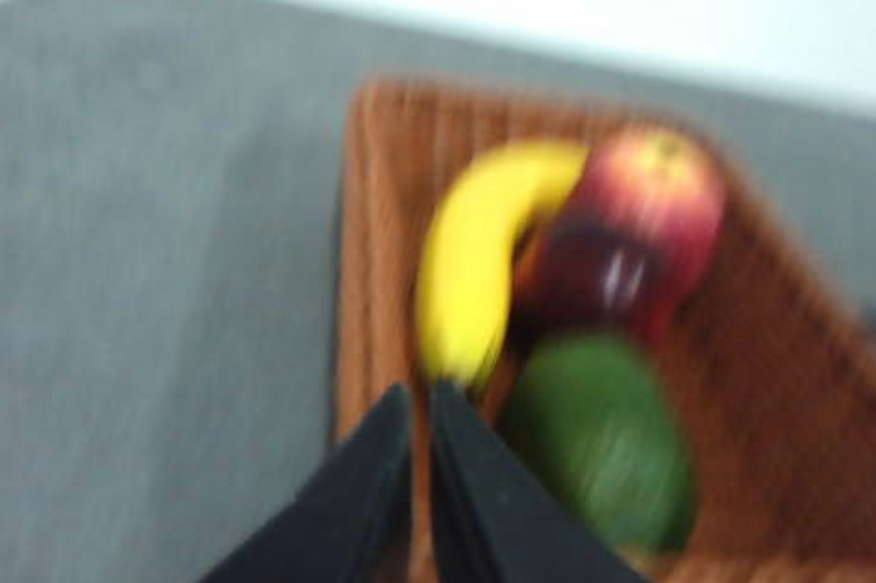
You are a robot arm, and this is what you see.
Q: offset fingertips→the wicker basket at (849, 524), gripper frame, all three axes
Tell me briefly.
A: Approximately 139 millimeters right, 123 millimeters down and 117 millimeters forward.
Q: Fingertips to the banana: how far? Tell me briefly.
A: About 274 millimeters straight-line.
